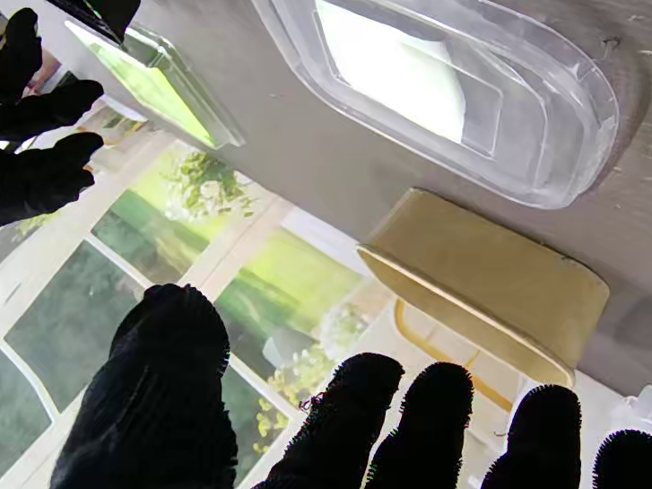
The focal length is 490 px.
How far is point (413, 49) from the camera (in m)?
0.201
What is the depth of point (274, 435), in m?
0.527
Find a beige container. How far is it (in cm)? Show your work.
Pixel: (508, 292)
Edge pixels: (386, 221), (587, 340)
Span in the image = sqrt((587 - 386)^2 + (340 - 221)^2) = 234 px
Real span: about 14.1 cm
Depth = focal length * real span / span in the image = 490 * 14.1 / 234 = 29.5 cm
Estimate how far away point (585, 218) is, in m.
0.238
